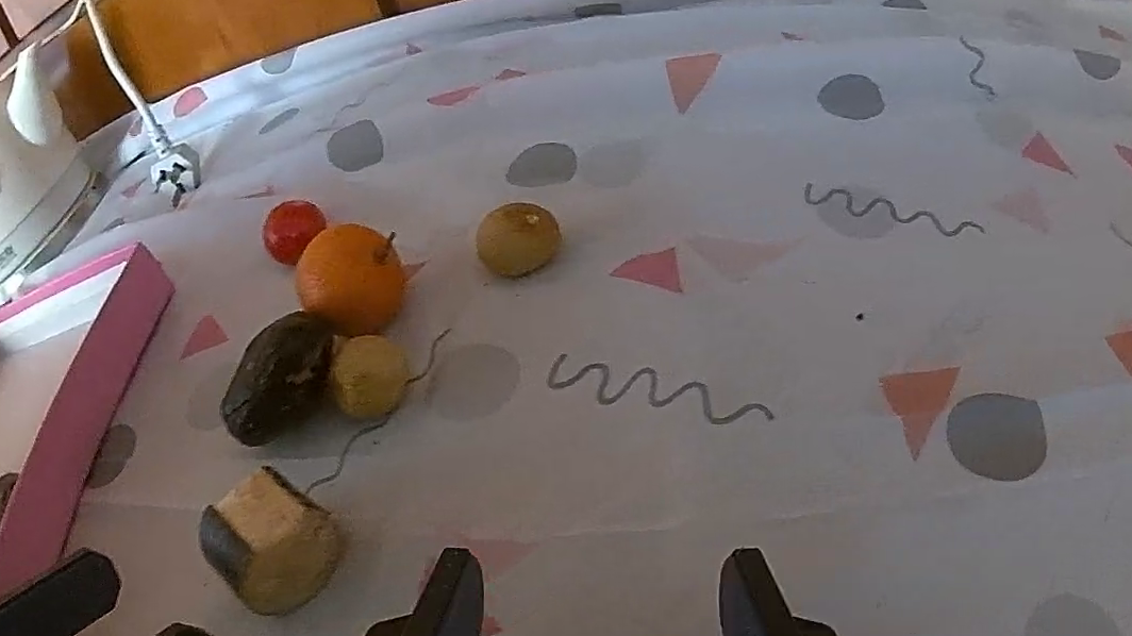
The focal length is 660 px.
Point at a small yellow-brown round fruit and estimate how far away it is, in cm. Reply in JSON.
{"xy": [516, 234], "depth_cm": 21.5}
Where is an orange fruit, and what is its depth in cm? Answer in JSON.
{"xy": [350, 278], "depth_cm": 20.2}
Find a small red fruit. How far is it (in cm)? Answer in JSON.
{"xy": [292, 224], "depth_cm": 24.5}
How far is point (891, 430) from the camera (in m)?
0.16
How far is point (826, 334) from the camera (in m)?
0.18
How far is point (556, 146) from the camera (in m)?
0.27
